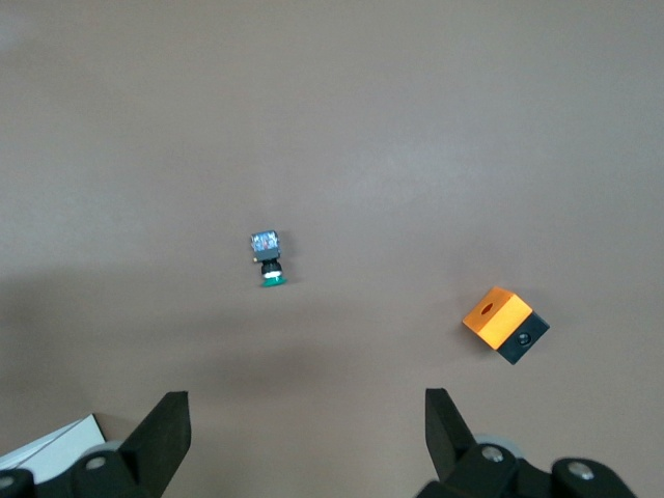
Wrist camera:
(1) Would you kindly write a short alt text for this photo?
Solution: Two small objects lie apart on a plain surface, seen from above between a pair of gripper fingers.
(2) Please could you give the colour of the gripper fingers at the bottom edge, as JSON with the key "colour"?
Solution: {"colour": "black"}
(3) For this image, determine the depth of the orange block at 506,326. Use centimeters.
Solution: The depth is 52.3 cm.
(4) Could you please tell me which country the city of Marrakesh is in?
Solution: Marrakesh is in Morocco.
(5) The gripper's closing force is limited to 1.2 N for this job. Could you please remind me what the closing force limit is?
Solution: It is 1.2 N.
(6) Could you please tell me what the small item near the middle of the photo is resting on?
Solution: It is resting on a plain, smooth surface.
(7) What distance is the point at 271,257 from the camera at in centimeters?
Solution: Approximately 57.7 cm.
